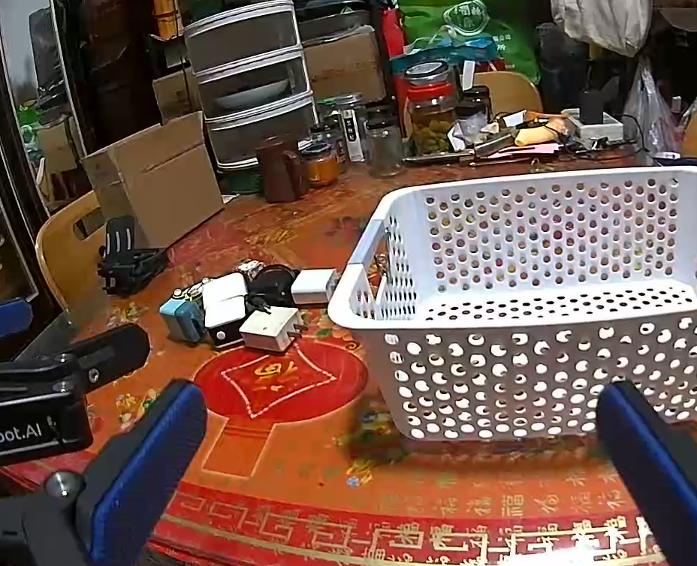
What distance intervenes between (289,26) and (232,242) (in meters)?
0.468

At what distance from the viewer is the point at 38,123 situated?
1597mm

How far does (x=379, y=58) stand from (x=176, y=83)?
647mm

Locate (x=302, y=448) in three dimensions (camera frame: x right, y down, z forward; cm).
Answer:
(-3.8, 12.9, 34.5)

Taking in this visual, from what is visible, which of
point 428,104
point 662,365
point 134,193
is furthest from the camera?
point 428,104

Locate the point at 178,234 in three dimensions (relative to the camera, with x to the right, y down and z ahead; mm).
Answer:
(-311, -83, 797)

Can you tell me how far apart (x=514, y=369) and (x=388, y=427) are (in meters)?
0.137

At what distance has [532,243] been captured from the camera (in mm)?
403

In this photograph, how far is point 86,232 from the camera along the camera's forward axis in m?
0.919

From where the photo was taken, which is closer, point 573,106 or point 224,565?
point 224,565

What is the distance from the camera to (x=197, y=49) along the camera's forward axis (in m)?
0.818

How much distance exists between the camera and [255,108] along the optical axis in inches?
33.65

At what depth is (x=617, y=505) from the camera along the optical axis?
231 millimetres

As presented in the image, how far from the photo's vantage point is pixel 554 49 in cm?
116.4

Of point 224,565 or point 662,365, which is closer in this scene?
point 662,365

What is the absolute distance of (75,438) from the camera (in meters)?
0.116

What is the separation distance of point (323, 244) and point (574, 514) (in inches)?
19.51

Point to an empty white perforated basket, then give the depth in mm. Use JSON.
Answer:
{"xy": [572, 356], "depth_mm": 223}
